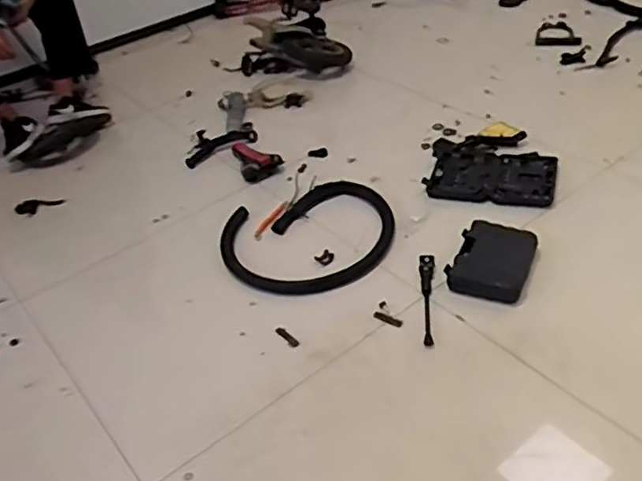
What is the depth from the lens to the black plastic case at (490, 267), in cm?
166.3
